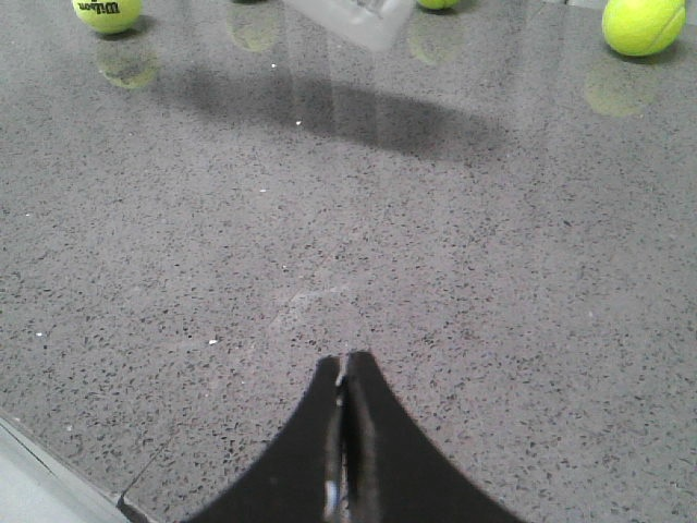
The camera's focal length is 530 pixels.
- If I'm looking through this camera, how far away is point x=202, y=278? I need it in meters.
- Roughly 0.333 meters.
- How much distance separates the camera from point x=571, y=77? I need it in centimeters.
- Its depth is about 48.2 centimeters.
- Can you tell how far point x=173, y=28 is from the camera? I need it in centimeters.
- About 59.2 centimeters from the camera.
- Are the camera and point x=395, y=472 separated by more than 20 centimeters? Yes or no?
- no
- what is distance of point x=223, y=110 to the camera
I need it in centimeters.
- About 46.9 centimeters from the camera.
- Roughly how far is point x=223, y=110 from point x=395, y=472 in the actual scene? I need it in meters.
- About 0.439 meters apart.
